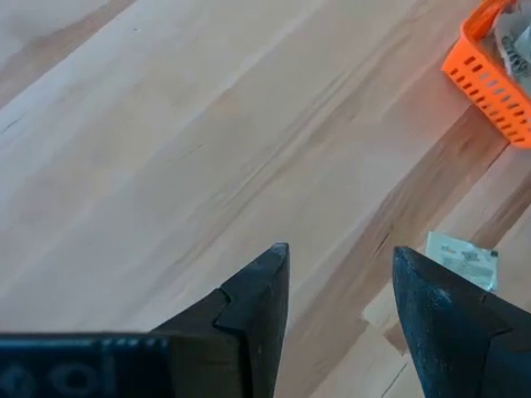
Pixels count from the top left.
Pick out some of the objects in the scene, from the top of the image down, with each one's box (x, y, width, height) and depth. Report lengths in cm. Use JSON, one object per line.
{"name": "white packet", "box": [480, 32, 22, 29], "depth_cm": 26.4}
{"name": "white packet", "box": [425, 231, 73, 62], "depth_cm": 26.5}

